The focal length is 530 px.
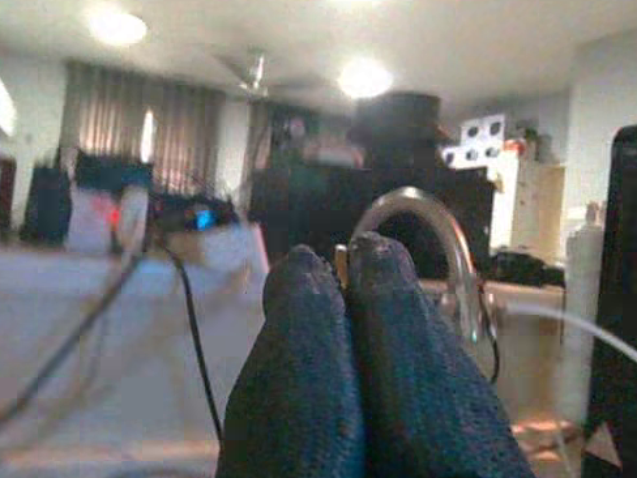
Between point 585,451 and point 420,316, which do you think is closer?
point 420,316

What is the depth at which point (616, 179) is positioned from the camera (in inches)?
24.33

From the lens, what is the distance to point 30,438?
48.3 centimetres

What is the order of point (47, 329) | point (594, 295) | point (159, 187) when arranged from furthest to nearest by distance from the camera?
point (594, 295) → point (159, 187) → point (47, 329)

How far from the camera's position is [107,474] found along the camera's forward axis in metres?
0.51

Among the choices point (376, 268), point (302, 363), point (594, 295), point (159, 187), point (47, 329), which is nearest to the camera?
point (302, 363)

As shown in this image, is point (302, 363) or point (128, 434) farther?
point (128, 434)

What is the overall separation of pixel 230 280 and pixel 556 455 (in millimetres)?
500

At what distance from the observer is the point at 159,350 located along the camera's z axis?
0.53m

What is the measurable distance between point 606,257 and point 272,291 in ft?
2.11

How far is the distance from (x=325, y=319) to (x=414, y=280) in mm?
21

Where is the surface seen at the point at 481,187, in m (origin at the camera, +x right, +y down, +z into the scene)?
(0.233, -0.074, 0.765)

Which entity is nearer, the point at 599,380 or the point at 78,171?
the point at 78,171

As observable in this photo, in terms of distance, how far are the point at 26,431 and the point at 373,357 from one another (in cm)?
52.6

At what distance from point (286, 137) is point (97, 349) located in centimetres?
40.2

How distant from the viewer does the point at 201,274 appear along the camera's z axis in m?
0.53

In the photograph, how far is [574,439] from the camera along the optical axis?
0.66 meters

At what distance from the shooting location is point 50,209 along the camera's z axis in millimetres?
518

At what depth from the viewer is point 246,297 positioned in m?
0.57

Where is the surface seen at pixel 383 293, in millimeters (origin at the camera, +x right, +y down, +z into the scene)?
(9, 8, 78)

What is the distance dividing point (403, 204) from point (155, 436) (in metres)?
0.35

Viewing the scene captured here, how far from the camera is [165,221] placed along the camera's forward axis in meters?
0.54

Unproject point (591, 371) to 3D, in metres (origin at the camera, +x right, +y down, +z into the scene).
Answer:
(0.317, 0.154, 0.623)
